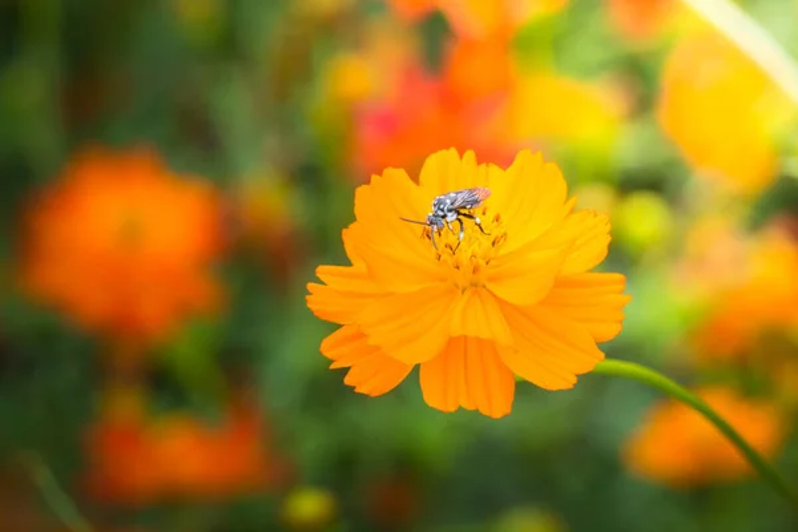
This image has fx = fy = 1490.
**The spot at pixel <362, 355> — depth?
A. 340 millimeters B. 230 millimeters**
B.

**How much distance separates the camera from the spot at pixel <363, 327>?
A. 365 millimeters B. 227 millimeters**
B.

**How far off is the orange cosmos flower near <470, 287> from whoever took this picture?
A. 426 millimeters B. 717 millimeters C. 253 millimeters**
C.

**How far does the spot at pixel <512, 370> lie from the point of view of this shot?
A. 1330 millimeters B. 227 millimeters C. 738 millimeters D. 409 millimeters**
B.

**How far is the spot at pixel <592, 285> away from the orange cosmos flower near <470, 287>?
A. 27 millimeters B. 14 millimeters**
A.

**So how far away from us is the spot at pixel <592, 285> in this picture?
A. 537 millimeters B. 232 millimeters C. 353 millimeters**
B.

